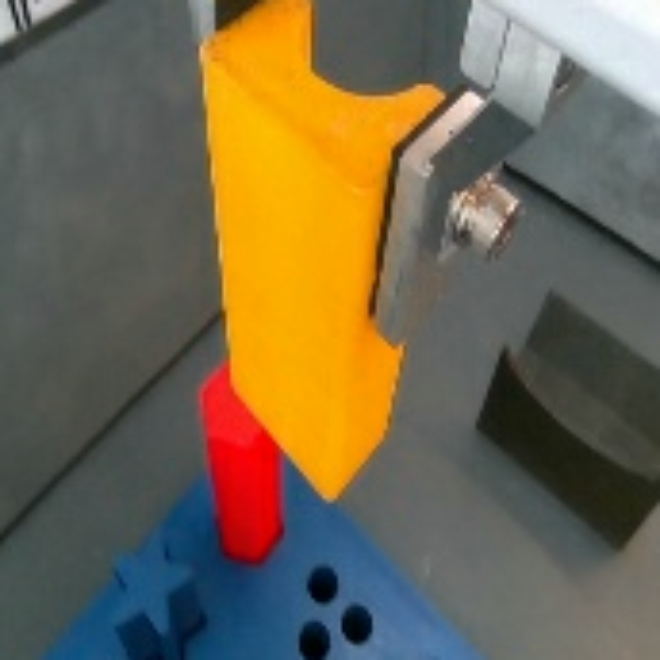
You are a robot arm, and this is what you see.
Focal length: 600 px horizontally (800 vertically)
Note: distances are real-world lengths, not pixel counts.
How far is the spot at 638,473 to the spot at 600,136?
11.7 inches

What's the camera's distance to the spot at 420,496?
17.8 inches

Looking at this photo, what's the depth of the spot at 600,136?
23.5 inches

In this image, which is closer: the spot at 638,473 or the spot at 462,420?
The spot at 638,473

